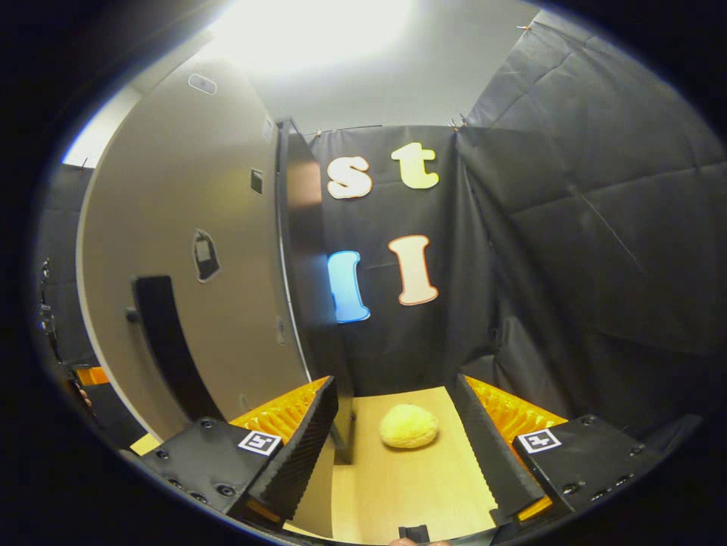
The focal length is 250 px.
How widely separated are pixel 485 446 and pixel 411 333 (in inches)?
36.72

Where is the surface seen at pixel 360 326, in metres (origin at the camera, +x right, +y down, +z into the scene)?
(-0.017, 0.245, 0.958)

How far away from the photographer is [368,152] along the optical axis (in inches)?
41.04

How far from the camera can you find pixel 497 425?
74mm

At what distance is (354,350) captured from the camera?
37.31 inches

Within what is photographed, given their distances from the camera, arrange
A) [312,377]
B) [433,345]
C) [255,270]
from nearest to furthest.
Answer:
[255,270]
[312,377]
[433,345]

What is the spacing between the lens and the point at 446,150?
41.13 inches

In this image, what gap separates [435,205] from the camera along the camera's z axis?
3.322ft

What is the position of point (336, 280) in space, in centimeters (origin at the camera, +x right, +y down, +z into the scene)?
(-10.6, 3.5, 94.6)

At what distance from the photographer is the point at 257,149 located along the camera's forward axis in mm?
334

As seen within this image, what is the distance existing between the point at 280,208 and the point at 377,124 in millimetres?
1072

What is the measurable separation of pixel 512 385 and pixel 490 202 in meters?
0.876

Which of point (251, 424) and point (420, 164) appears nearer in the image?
point (251, 424)

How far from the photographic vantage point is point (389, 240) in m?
0.996

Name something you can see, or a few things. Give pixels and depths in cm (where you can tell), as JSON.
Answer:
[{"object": "cabinet door", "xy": [189, 227], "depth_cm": 19.0}, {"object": "table", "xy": [401, 485]}]

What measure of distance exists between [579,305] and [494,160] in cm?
65.8

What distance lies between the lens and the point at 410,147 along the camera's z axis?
1053 millimetres

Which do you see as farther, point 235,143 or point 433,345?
point 433,345
